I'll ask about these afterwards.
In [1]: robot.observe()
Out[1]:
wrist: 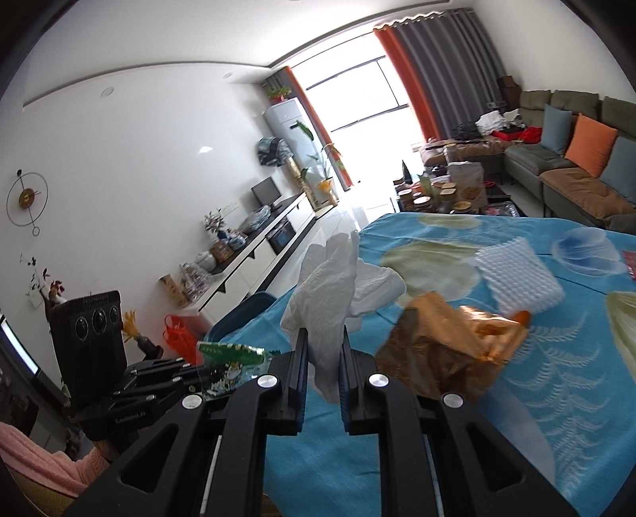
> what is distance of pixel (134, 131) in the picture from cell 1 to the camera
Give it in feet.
5 feet.
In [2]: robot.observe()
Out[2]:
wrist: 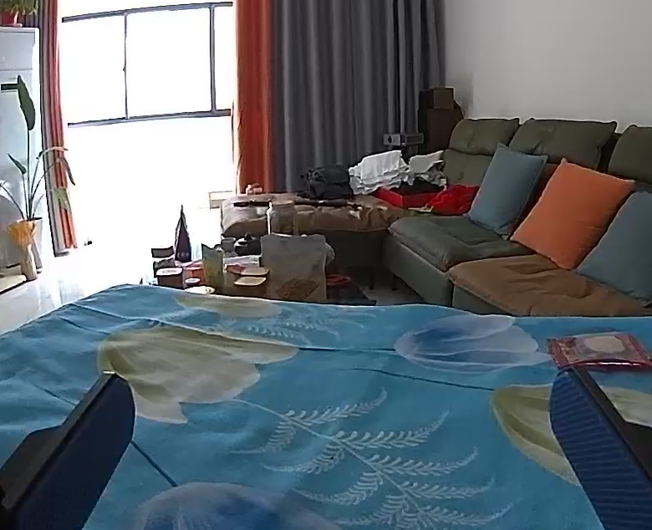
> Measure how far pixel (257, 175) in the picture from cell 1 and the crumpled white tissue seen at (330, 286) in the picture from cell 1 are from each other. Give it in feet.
10 feet.
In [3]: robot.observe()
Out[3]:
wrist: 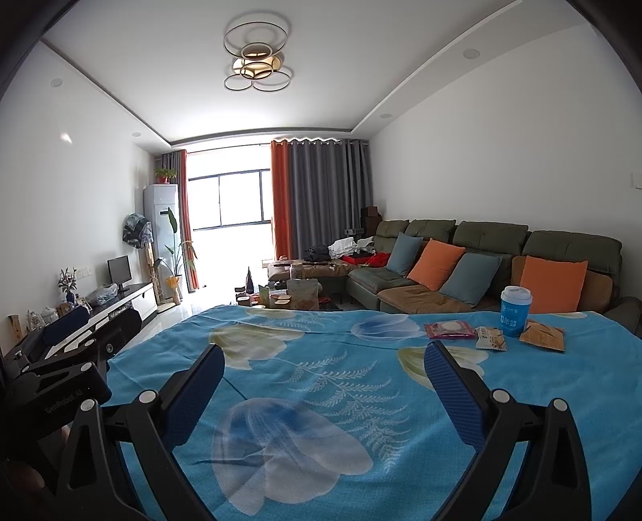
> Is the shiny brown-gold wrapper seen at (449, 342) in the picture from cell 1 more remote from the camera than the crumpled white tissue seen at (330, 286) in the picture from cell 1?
Yes.
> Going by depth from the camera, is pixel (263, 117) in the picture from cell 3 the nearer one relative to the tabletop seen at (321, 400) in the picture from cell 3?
No.
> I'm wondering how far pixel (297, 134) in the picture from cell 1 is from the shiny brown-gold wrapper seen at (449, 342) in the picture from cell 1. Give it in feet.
12 feet.
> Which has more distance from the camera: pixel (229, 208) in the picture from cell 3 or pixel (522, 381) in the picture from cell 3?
Pixel (229, 208) in the picture from cell 3.
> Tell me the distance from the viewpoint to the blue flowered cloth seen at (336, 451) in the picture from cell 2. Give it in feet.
1 foot.
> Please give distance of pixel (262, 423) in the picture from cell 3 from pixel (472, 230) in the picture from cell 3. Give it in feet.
7 feet.
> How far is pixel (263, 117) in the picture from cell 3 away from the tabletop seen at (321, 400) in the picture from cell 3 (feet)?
11 feet.
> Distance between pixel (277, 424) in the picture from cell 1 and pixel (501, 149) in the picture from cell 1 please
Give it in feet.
8 feet.
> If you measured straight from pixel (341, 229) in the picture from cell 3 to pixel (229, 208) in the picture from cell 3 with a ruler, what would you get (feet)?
6 feet.
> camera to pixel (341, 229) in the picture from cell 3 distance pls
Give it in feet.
13 feet.
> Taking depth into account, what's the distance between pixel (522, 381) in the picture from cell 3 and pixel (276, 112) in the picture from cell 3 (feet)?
11 feet.
